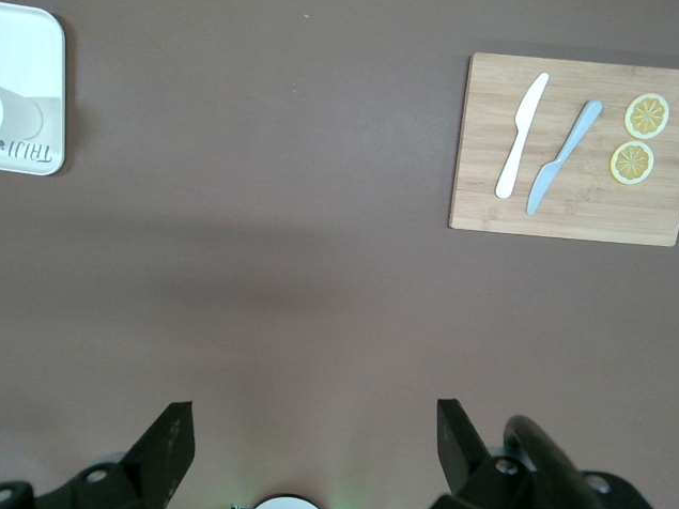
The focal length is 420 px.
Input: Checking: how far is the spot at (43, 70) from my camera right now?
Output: 56.7 centimeters
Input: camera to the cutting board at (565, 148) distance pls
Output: 56.5 centimeters
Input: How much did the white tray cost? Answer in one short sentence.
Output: I can't tell the tray's price from the photo.
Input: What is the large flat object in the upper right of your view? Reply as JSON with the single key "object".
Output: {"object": "wooden cutting board"}
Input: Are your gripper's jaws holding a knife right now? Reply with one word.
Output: No
